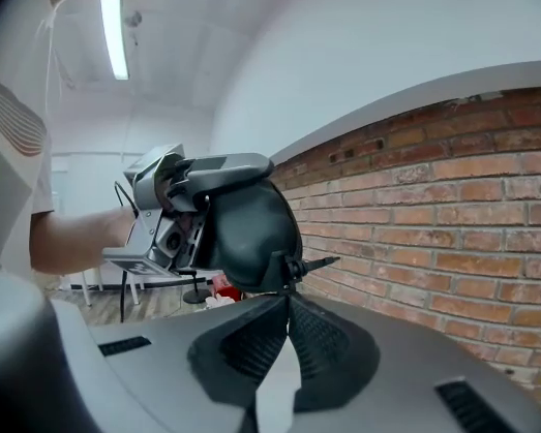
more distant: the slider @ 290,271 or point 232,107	point 232,107
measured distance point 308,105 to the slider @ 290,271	596 millimeters
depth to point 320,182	634 millimeters
